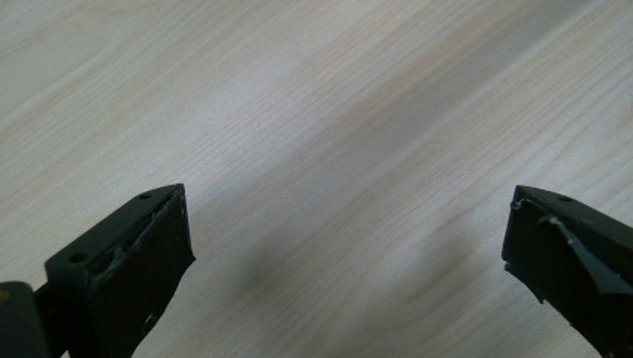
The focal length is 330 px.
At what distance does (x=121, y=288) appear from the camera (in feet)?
0.209

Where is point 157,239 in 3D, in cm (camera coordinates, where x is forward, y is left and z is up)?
(7.5, 3.7, -1.4)

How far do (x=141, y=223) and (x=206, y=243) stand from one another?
0.172 ft

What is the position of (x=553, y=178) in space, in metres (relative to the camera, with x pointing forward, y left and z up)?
(0.116, -0.085, 0.000)

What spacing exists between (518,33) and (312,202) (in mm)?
108

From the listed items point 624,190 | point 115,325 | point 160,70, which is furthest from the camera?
point 160,70

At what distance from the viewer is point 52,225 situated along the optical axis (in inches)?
5.05

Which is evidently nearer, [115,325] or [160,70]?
[115,325]

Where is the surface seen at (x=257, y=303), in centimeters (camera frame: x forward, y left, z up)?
(11.5, 2.1, -4.4)

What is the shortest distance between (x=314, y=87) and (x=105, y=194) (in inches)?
3.73

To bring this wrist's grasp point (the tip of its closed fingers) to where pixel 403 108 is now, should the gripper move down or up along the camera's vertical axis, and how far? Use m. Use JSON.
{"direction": "up", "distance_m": 0.035}

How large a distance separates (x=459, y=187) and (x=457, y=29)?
0.067 m

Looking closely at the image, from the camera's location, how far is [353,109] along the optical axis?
129 mm

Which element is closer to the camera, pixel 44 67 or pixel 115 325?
pixel 115 325

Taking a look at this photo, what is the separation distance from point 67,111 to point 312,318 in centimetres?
13.6

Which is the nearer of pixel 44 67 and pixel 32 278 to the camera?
pixel 32 278

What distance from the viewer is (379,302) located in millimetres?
111

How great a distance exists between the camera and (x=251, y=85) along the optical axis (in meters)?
0.135

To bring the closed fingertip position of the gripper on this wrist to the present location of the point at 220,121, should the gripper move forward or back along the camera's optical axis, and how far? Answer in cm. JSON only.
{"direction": "forward", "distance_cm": 1.9}

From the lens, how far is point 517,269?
0.086 metres

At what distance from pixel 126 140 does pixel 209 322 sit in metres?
0.081

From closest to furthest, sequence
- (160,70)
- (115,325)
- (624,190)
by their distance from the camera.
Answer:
1. (115,325)
2. (624,190)
3. (160,70)

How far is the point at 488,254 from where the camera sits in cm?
11.2

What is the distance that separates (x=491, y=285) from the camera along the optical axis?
109 millimetres

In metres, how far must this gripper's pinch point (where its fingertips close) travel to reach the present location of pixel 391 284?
0.033

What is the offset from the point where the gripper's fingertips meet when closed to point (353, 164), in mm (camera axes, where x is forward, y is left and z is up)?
(10, -4, 13)

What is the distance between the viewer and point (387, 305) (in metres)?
0.111
